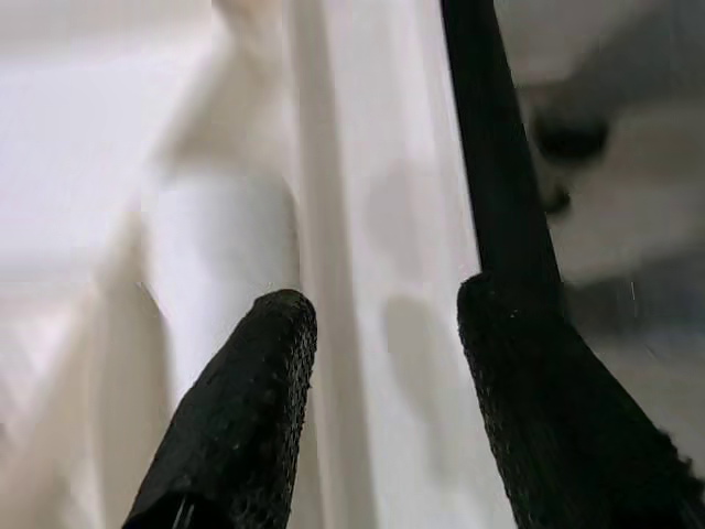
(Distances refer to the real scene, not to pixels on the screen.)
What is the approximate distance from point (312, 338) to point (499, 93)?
0.378 feet

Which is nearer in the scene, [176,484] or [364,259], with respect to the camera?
[176,484]

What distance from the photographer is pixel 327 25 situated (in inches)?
6.24

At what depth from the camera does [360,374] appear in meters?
0.143

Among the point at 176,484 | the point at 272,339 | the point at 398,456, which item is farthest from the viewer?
the point at 398,456

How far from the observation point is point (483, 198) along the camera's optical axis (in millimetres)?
153

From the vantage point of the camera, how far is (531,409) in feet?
0.209

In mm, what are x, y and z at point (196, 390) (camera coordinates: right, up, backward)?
(-23, -19, -66)

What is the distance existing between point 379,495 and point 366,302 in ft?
0.193

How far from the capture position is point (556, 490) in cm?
5.8

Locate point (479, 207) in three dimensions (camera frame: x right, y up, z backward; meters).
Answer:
(0.042, 0.019, -0.153)

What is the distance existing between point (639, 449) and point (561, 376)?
1.2 cm

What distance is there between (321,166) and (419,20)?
0.065 meters

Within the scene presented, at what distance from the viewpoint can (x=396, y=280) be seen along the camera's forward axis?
5.79 inches

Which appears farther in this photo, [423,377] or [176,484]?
[423,377]

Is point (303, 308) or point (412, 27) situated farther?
point (412, 27)

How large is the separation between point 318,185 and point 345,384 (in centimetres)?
6.6

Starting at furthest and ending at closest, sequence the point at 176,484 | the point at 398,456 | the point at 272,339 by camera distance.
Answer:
the point at 398,456
the point at 272,339
the point at 176,484

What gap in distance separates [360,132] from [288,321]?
92mm

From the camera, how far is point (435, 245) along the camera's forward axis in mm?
148

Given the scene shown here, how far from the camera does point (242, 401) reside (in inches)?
2.43

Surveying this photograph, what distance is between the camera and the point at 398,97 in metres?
0.156

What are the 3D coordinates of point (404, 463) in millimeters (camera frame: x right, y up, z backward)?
(15, -61, -137)
